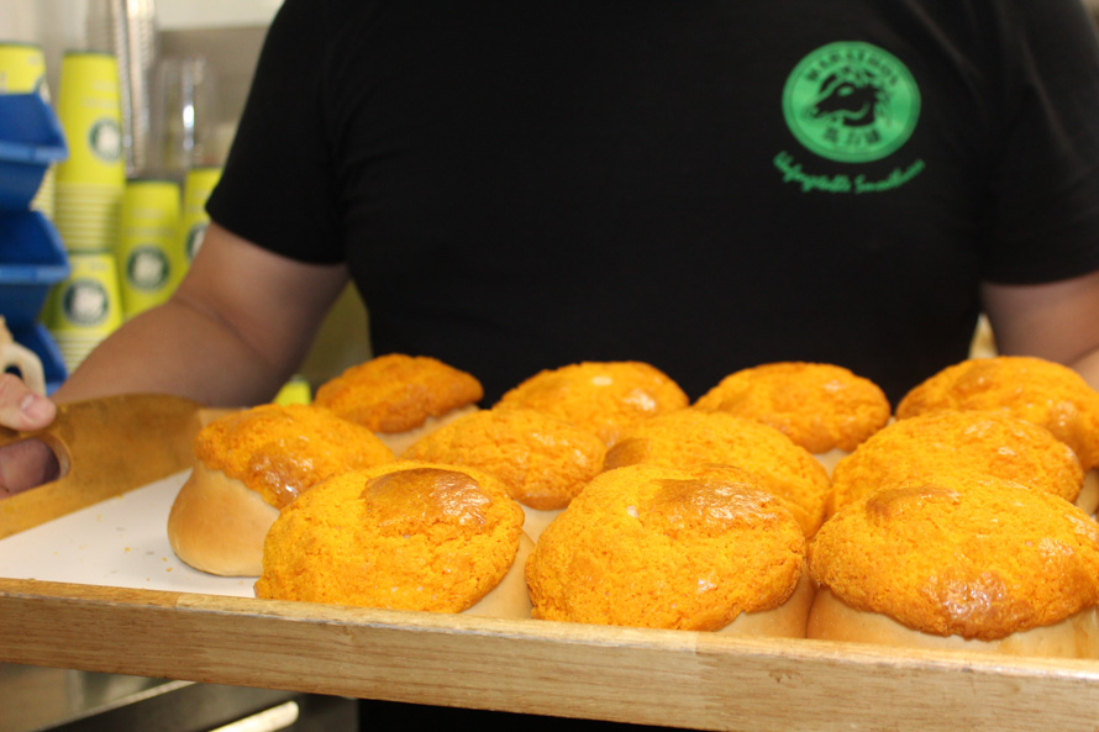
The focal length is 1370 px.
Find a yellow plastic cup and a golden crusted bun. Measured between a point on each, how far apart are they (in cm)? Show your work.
Yellow plastic cup: pixel (148, 245), depth ≈ 84.1 cm
Golden crusted bun: pixel (966, 557), depth ≈ 44.0 cm
Offset in the image plane ≈ 42.7 cm
Depth offset = 84.1 − 44.0 = 40.1 cm
Total distance = √(offset in the image plane² + depth offset²) = √(42.7² + 40.1²) = 58.6 cm
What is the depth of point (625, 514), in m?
0.47
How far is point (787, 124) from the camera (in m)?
0.66
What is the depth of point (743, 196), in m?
0.66
